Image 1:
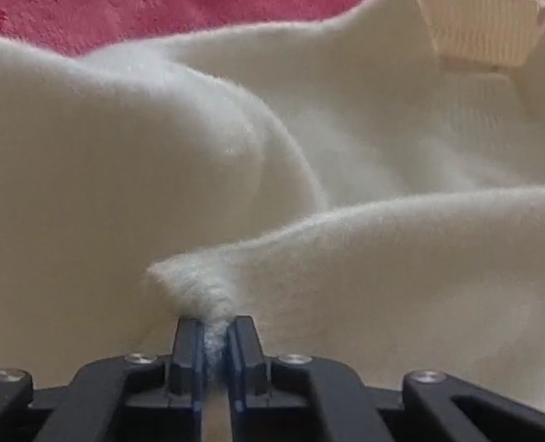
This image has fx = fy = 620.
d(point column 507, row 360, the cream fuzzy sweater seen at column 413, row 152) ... 111mm
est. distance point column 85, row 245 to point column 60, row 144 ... 28mm
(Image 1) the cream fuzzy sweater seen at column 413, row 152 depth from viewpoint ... 275mm
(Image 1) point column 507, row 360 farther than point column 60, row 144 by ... 40mm
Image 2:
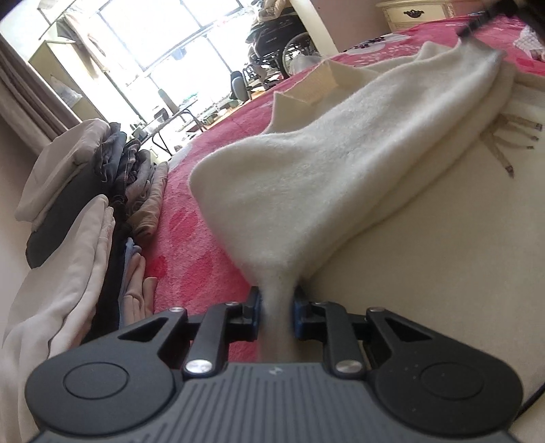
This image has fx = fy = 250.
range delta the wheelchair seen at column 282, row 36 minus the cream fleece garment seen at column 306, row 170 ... 1297mm
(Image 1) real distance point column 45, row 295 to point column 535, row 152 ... 257mm
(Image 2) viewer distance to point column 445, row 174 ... 155mm
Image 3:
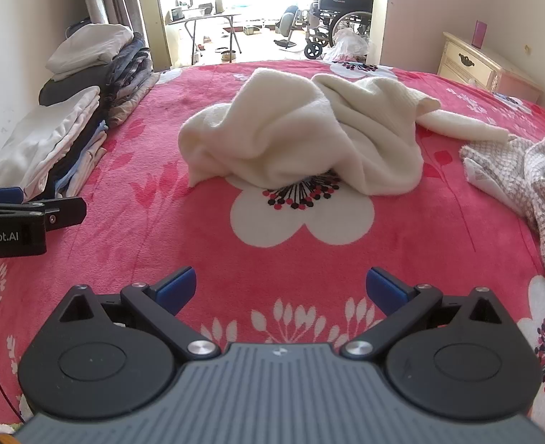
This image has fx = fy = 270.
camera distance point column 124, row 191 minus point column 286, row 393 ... 329mm
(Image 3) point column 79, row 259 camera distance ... 302mm
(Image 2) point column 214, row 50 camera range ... 2333mm
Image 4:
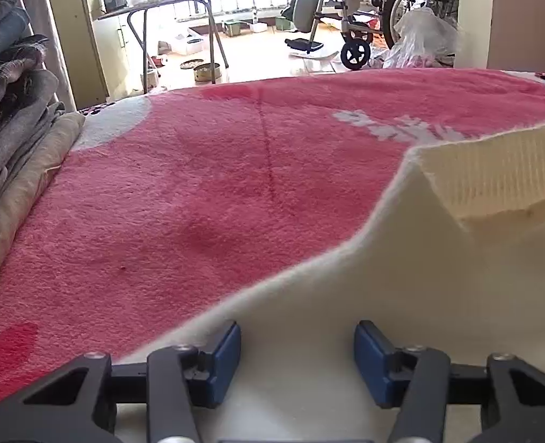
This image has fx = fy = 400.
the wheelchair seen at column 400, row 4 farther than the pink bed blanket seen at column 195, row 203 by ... 1235mm
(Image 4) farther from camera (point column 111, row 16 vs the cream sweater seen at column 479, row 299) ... point column 111, row 16
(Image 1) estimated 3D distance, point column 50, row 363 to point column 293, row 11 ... 245mm
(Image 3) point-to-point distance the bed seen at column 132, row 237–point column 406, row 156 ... 388mm
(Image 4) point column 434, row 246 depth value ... 156mm
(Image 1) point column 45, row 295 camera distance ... 156mm
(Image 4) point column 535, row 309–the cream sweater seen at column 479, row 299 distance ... 28mm
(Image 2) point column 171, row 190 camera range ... 398mm
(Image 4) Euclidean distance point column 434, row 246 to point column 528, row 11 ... 1420mm
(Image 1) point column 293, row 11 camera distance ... 329mm
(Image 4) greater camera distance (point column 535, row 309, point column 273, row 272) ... point column 273, row 272
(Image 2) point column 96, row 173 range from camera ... 276mm
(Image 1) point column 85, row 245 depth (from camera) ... 162mm
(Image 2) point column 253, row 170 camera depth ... 182mm
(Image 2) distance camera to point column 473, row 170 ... 142mm
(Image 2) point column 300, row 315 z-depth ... 100mm
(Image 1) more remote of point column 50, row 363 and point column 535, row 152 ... point column 535, row 152
